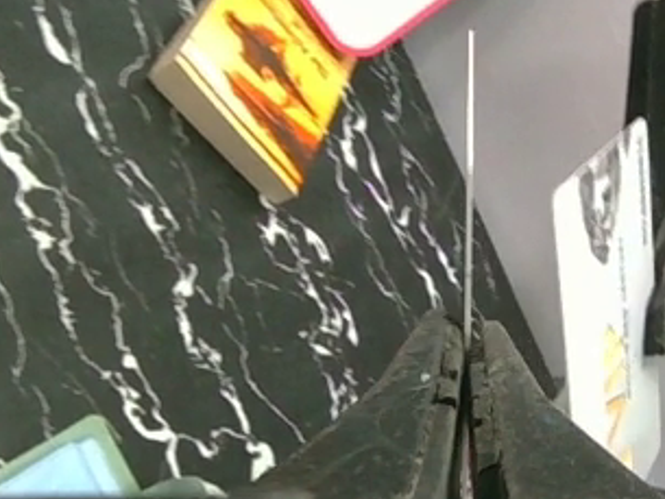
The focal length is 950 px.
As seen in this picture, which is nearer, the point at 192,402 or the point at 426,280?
the point at 192,402

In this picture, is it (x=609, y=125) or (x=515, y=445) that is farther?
(x=609, y=125)

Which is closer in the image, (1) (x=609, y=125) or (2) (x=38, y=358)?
(2) (x=38, y=358)

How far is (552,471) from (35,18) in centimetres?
46.3

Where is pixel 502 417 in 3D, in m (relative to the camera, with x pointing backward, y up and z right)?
(-0.101, -0.018, 0.019)

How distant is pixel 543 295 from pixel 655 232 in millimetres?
577

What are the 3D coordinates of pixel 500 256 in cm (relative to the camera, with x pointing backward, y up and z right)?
(-79.6, -0.5, 14.5)

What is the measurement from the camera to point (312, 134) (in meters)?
0.60

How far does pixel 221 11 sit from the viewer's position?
573 mm

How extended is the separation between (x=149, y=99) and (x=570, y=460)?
475mm

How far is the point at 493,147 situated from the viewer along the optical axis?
2.563ft

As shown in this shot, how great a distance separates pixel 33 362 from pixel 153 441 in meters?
0.07

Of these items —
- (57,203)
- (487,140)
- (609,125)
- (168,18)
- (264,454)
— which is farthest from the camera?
(487,140)

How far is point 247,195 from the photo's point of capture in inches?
22.43

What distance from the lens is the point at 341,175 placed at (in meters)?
0.65

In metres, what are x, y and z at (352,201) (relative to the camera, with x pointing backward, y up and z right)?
(-0.647, 0.033, 0.016)

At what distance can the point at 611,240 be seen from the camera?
0.603ft

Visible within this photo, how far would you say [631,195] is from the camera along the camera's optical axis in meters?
0.19

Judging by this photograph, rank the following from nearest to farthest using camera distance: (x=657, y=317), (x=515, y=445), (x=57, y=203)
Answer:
(x=515, y=445), (x=657, y=317), (x=57, y=203)

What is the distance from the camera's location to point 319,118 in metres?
0.61

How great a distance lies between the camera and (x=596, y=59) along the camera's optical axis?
0.72m

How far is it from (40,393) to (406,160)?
367 mm

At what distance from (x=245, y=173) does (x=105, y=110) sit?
9.3cm
